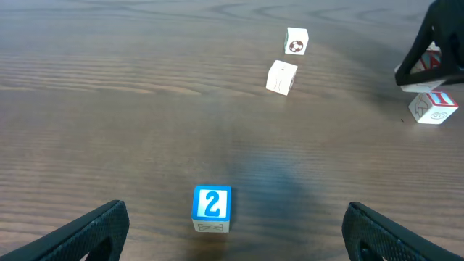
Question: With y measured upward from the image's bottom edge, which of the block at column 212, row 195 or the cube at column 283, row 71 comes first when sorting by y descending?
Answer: the cube

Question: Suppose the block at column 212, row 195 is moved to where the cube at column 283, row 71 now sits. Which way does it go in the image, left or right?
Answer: right

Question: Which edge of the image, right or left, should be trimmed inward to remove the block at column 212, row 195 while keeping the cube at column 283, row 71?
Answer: left

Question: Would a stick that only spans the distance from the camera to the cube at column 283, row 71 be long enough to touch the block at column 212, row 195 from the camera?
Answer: yes

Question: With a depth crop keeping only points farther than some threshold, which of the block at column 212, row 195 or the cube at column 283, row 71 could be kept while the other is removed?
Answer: the cube

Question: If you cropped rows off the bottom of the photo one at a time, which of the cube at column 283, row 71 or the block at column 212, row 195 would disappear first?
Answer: the block

